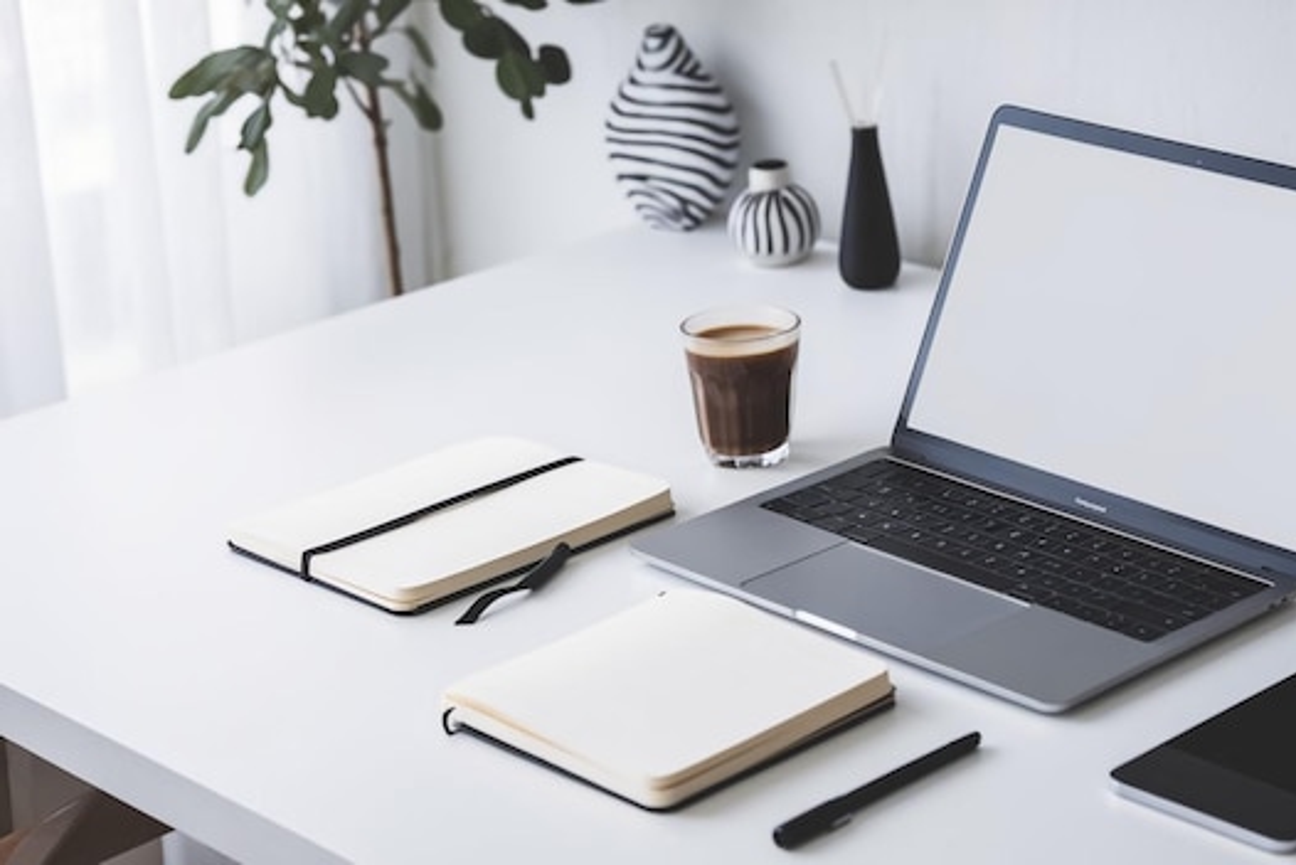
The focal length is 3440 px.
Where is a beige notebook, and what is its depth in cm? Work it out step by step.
Location: (671, 696)
Edge pixels: (444, 715), (888, 676)
Apparent size = √((888 − 444)² + (715 − 676)²) = 446 px
True size ≈ 19.3 cm
Depth = focal length × true size ÷ apparent size = 3440 × 19.3 ÷ 446 = 148.9 cm
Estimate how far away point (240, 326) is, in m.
2.389
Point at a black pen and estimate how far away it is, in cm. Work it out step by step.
Location: (868, 794)
Edge pixels: (777, 841), (979, 735)
Apparent size = √((979 − 777)² + (841 − 735)²) = 228 px
True size ≈ 9.4 cm
Depth = focal length × true size ÷ apparent size = 3440 × 9.4 ÷ 228 = 141.8 cm
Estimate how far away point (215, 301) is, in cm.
234.3
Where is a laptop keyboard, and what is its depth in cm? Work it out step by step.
Location: (1018, 550)
Edge pixels: (762, 506), (1260, 590)
Apparent size = √((1260 − 762)² + (590 − 506)²) = 505 px
True size ≈ 24.1 cm
Depth = focal length × true size ÷ apparent size = 3440 × 24.1 ÷ 505 = 164.2 cm
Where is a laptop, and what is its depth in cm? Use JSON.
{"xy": [1092, 417], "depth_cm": 169.4}
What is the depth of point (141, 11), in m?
2.263
